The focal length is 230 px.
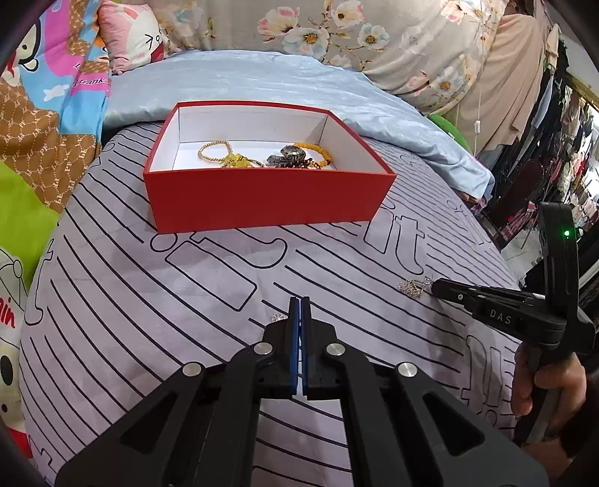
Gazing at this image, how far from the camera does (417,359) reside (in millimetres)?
161

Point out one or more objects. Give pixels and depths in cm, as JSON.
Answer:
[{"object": "red box", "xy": [262, 202], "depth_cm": 18.7}]

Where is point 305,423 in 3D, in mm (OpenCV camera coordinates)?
(4, 117, 116)

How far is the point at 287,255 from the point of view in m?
0.198

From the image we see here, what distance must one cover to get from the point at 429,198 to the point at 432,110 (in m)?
1.119

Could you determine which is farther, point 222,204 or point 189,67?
point 189,67

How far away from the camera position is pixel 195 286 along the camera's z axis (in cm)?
15.8

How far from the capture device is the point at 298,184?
0.182 metres

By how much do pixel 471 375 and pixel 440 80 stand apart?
137.0 cm

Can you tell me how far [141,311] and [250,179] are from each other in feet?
0.420

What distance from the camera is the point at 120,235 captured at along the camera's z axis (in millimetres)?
162

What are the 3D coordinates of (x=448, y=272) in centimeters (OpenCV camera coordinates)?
(18.2, 3.5, 23.8)

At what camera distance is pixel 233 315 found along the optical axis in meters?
0.154

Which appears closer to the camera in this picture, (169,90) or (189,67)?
(169,90)

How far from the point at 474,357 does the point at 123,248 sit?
1.171 ft

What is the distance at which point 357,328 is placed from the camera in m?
0.171

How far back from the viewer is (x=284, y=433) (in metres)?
0.109

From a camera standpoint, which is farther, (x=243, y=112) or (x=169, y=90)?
(x=169, y=90)
